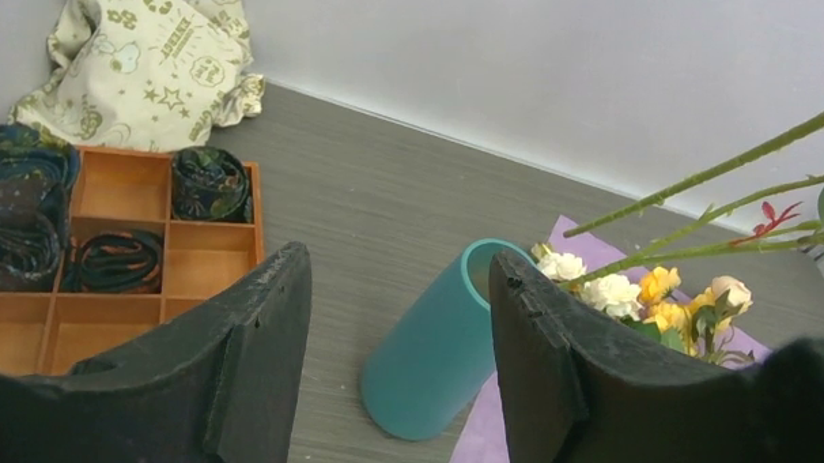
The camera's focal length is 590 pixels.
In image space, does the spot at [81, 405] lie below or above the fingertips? below
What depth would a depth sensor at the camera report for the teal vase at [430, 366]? 0.463 meters
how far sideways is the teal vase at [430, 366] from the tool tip right by 0.021 meters
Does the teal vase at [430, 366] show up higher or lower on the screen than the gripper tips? lower
